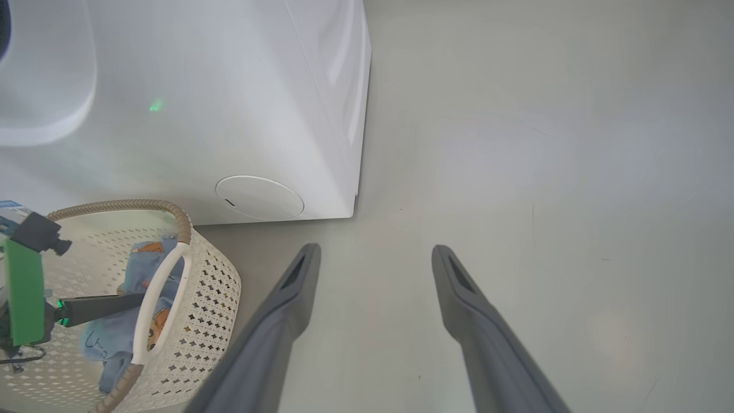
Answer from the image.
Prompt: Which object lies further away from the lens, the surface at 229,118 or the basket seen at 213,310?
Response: the basket seen at 213,310

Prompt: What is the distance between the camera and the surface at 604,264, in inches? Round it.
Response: Approximately 12 in.

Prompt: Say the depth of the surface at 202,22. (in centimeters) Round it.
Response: It's 17 cm away.

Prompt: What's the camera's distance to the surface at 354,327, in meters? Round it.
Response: 0.33 m from the camera.

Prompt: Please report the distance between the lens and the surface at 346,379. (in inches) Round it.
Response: Around 12 in.

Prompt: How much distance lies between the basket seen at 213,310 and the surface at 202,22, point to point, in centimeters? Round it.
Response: Estimated: 28 cm.

